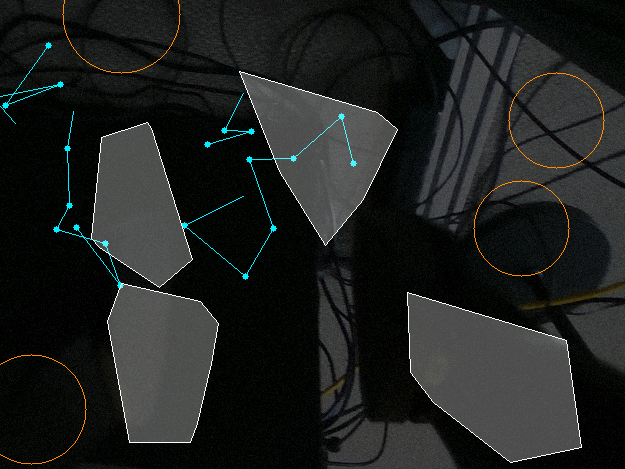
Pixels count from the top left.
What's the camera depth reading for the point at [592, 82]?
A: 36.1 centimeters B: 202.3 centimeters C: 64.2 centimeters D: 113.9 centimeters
C

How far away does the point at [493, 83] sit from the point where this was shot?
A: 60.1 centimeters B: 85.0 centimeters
A

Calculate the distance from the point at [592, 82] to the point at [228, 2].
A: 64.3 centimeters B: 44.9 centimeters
B

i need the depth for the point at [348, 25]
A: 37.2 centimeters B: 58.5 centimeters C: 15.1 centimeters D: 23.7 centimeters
B

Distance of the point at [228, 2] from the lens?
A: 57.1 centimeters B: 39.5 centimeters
A

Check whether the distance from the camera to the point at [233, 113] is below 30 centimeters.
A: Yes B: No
B

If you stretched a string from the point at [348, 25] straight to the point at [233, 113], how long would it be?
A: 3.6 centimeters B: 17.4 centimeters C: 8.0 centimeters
B

